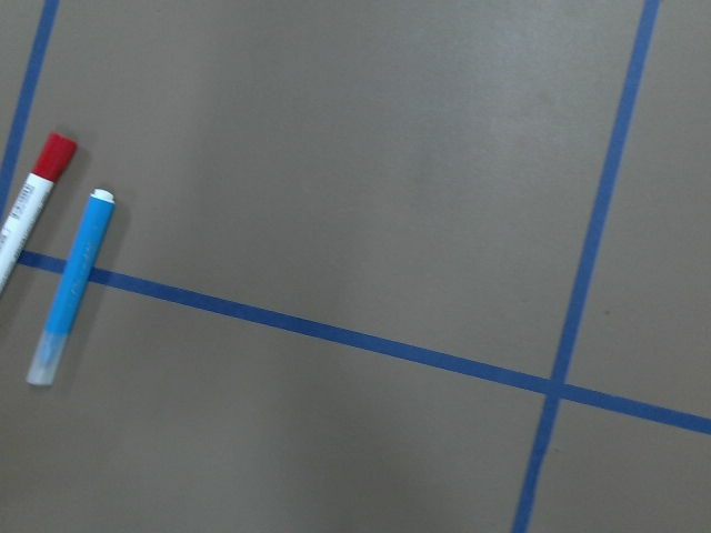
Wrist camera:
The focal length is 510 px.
### What's the distance to the point at <691, 91> from the camera position?
340 mm

### Less than 710 mm from the camera: is that where the point at <13, 310> is? (yes/no)
yes

### Would you say the point at <558, 106> lies more than 600 mm from where the camera is? (yes/no)
no

### Find the depth of the point at <368, 412>.
338 mm

